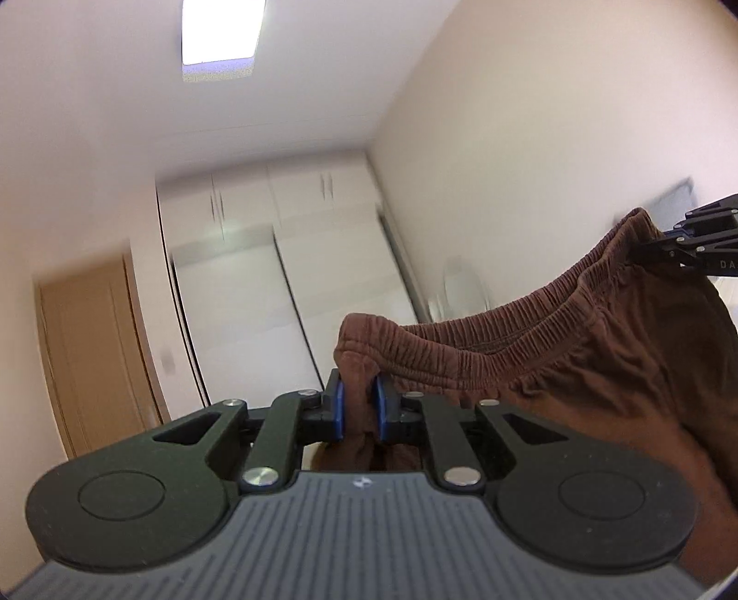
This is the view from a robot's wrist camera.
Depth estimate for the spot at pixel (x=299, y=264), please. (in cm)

247.5 cm

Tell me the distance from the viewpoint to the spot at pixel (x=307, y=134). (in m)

2.496 m

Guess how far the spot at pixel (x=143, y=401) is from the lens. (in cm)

184.1 cm

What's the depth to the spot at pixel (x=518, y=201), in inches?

67.3 in

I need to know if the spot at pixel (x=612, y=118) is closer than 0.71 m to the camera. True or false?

false

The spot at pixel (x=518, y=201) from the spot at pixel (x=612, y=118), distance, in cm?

74.2 cm

